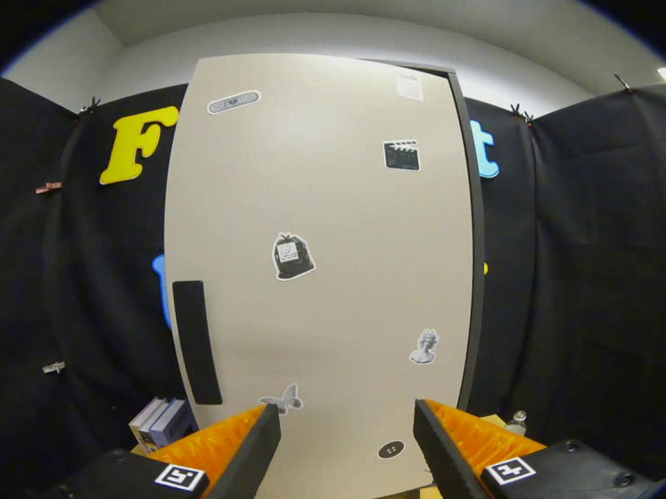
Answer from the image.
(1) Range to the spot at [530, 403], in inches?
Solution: 30.7 inches
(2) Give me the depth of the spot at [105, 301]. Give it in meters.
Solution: 0.597 meters
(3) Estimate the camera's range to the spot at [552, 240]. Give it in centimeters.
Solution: 84.7 centimeters
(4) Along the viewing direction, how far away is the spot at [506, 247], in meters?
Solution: 0.881 meters
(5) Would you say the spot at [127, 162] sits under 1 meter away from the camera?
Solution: yes
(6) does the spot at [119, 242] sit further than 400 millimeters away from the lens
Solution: yes
